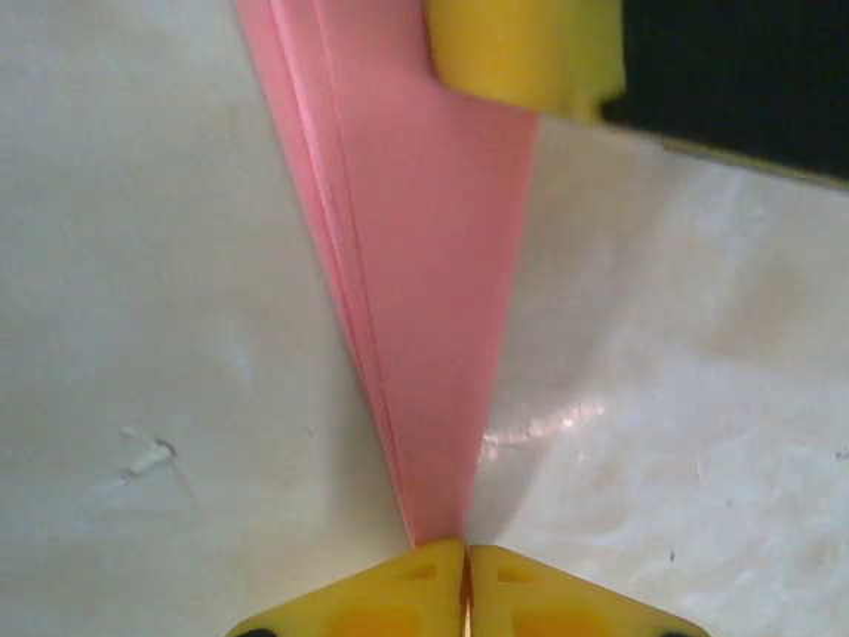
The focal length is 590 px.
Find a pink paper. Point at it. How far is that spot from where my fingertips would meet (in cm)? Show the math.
Where the fingertips would meet: pixel (469, 573), depth ≈ 9.4 cm
Pink paper: pixel (409, 169), depth ≈ 7.9 cm
Ahead = object depth - fingertip depth = 7.9 - 9.4 = -1.5 cm
Right of the fingertips ≈ -0.8 cm
Down from the fingertips ≈ -6.0 cm
Straight-line distance = sqrt(ahead^2 + right^2 + down^2) = sqrt((-1.5)^2 + (-0.8)^2 + (-6.0)^2) = 6.2 cm
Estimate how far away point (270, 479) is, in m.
0.08
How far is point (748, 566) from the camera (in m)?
0.12
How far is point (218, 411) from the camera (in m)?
0.08
